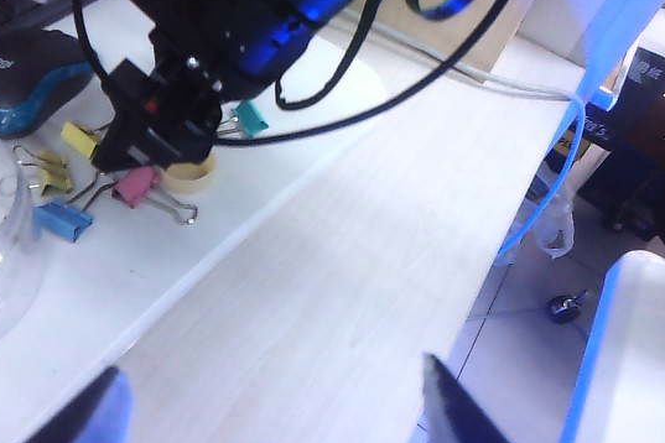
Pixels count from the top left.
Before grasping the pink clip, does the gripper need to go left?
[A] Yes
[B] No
A
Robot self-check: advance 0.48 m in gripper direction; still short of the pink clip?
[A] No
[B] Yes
A
